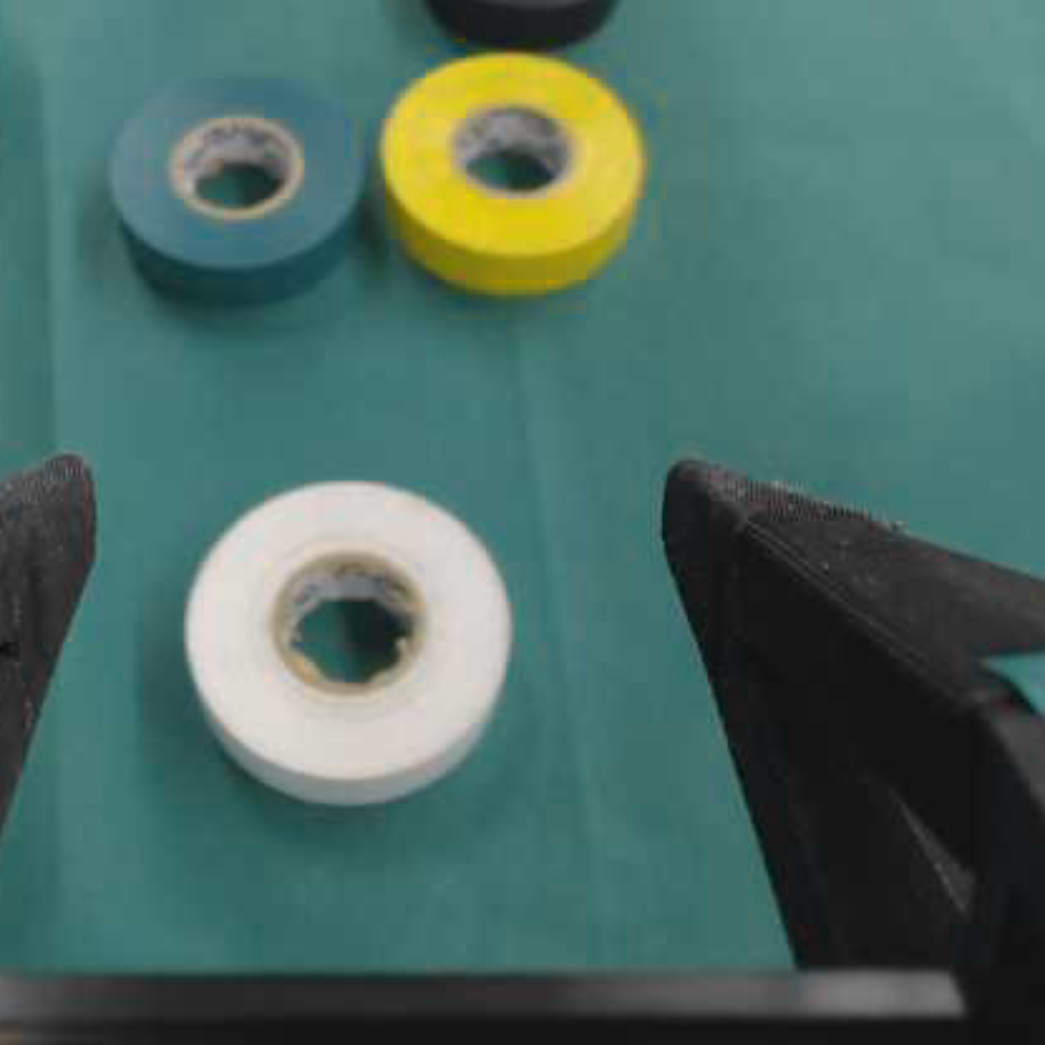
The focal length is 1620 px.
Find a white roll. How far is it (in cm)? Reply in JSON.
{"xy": [326, 741], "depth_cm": 37.1}
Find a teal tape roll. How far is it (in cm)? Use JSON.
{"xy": [202, 245], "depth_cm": 44.4}
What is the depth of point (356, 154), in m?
0.46
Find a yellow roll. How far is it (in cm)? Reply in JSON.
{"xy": [494, 240], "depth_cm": 44.7}
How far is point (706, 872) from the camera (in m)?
0.38
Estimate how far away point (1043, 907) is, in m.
0.09
